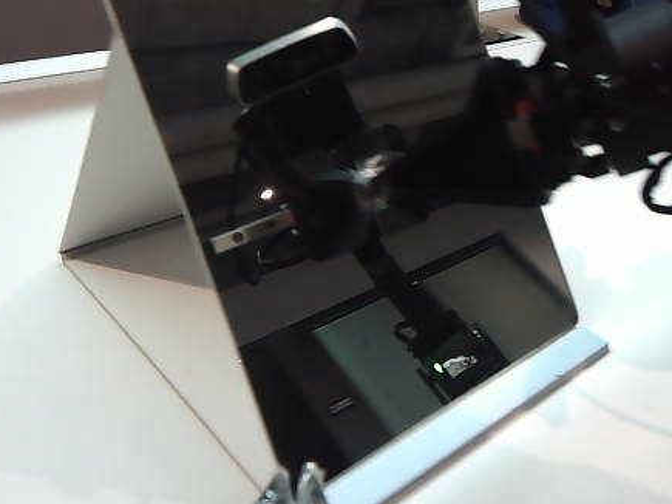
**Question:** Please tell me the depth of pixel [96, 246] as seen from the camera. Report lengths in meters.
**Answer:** Roughly 0.449 m

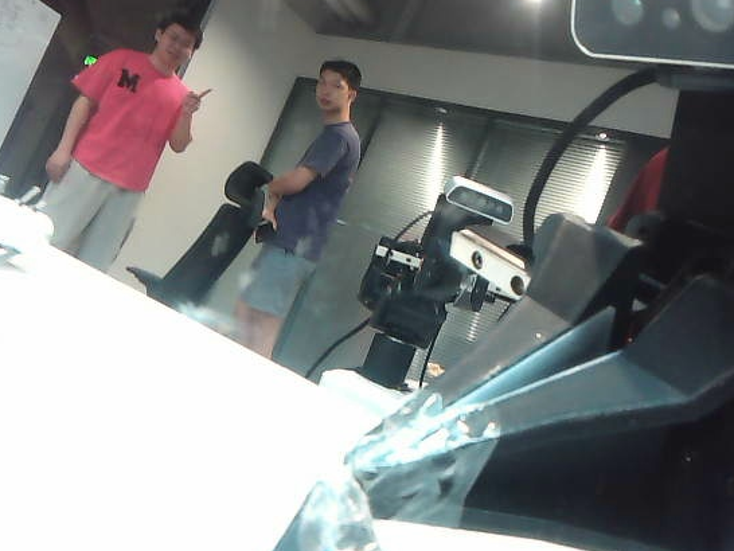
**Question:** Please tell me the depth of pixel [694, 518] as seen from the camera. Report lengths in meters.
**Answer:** Roughly 0.130 m

